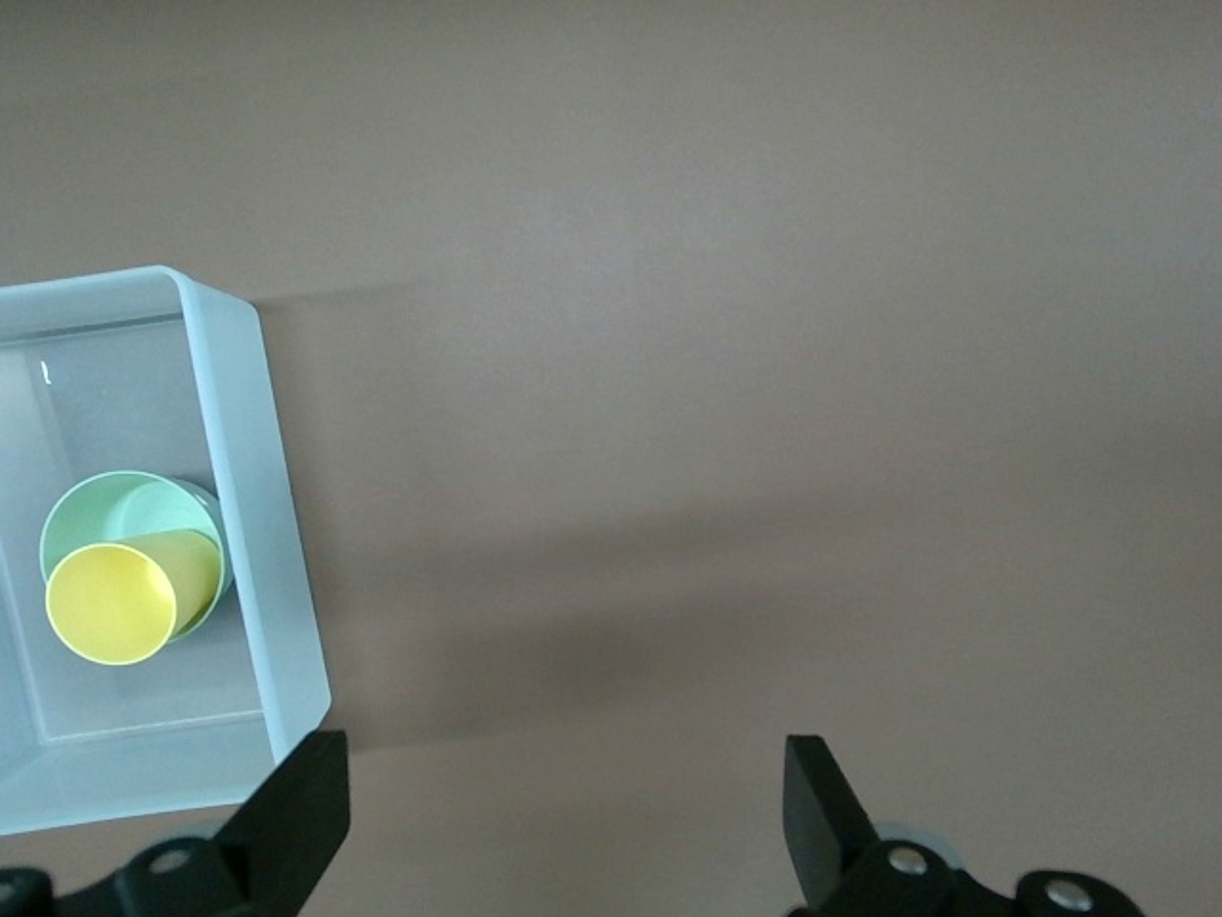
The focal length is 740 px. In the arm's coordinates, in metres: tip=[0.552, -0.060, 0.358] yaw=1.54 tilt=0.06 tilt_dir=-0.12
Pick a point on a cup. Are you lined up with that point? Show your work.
Cup: pixel (113, 602)
Spot straight below the gripper: (605, 477)
Offset right in the picture ≈ -0.300 m
Offset up in the picture ≈ -0.057 m
Picture right, in the arm's axes = (cos(yaw), sin(yaw)) = (cos(1.54), sin(1.54)) = (0.031, 1.000)
Picture up, in the arm's axes = (-sin(yaw), cos(yaw)) = (-1.000, 0.031)
Move = offset right × picture right + offset up × picture up = -0.300 × (0.031, 1.000) + (-0.057) × (-1.000, 0.031) = (0.048, -0.302) m
New position = tip + move = (0.552, -0.060) + (0.048, -0.302) = (0.600, -0.362) m
Distance to move = √(0.048² + (-0.302)²) = 0.306 m
Lined up (within 0.02 m)? 0.306 ≥ 0.02, so no
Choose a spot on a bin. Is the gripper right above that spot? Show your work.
Bin: pixel (239, 495)
Spot straight below the gripper: (605, 477)
Offset right in the picture ≈ -0.218 m
Offset up in the picture ≈ 0.007 m, after correcting for the viewing angle (in raw pixels, the point is below the landing spot)
Picture right, in the arm's axes = (cos(yaw), sin(yaw)) = (cos(1.54), sin(1.54)) = (0.031, 1.000)
Picture up, in the arm's axes = (-sin(yaw), cos(yaw)) = (-1.000, 0.031)
Move = offset right × picture right + offset up × picture up = -0.218 × (0.031, 1.000) + 0.007 × (-1.000, 0.031) = (-0.014, -0.218) m
New position = tip + move = (0.552, -0.060) + (-0.014, -0.218) = (0.538, -0.278) m
Distance to move = √((-0.014)² + (-0.218)²) = 0.218 m
Lined up (within 0.02 m)? 0.218 ≥ 0.02, so no
